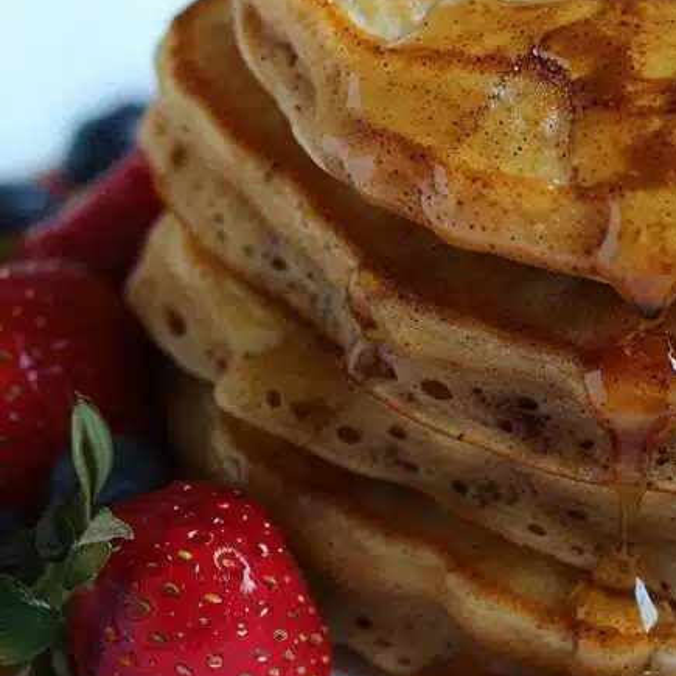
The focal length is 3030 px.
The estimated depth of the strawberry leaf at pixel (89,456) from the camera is 0.305 metres.
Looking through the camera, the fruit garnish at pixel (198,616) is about 0.293 metres away.
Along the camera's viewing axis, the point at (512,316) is 0.294 metres out.
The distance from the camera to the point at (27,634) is 0.293 metres.
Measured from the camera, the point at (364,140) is 0.294 metres away.
